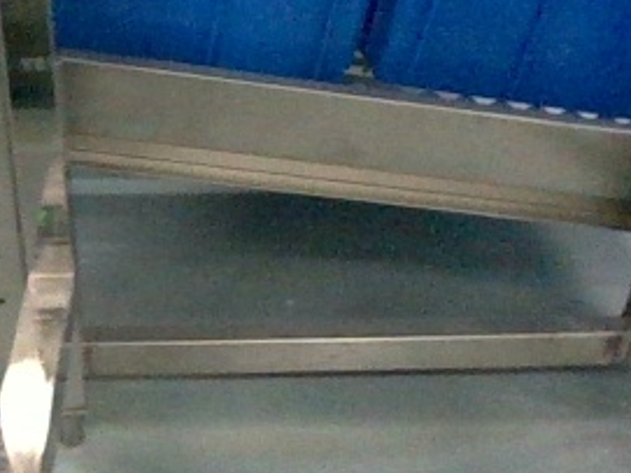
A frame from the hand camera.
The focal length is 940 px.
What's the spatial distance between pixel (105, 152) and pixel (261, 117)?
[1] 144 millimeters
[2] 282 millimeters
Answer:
1
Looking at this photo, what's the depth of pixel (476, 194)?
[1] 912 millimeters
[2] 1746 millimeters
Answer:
1
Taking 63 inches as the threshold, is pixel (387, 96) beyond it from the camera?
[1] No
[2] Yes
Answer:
1
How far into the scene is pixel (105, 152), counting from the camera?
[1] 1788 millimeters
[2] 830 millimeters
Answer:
2
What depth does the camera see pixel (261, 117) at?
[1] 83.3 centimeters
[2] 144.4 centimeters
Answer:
1
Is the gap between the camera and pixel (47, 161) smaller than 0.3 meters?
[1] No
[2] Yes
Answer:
1
